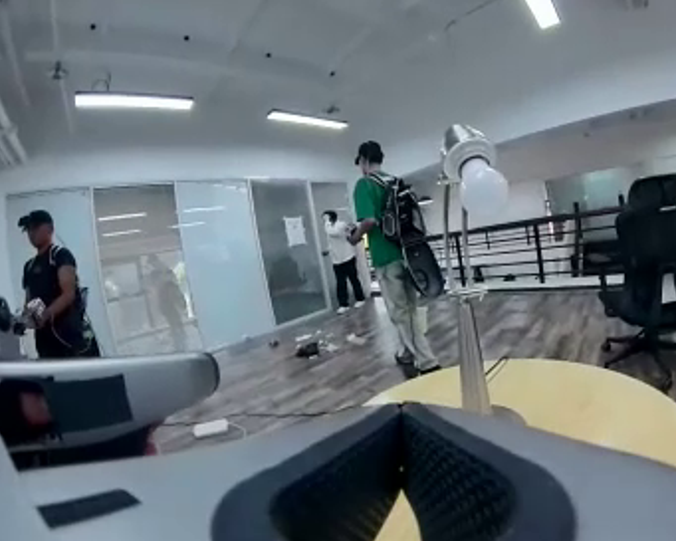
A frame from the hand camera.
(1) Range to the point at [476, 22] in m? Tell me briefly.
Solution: 2.74m, roughly.
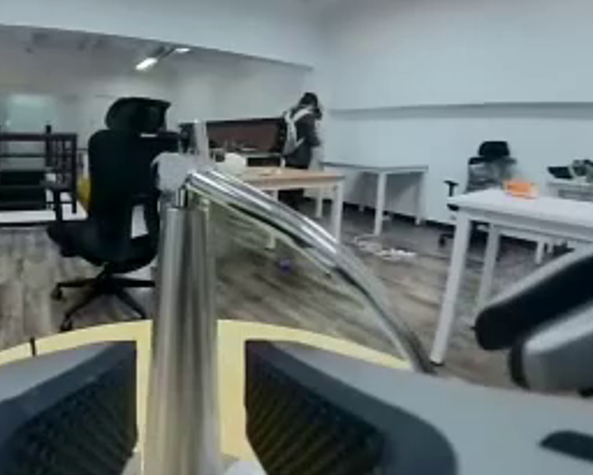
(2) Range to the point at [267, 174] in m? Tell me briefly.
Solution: 2.23m, roughly.
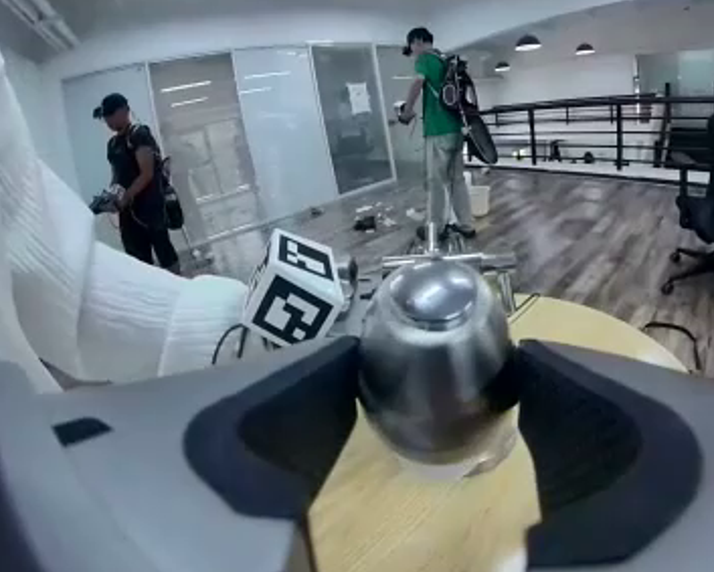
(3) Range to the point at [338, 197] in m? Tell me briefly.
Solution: 4.65m, roughly.
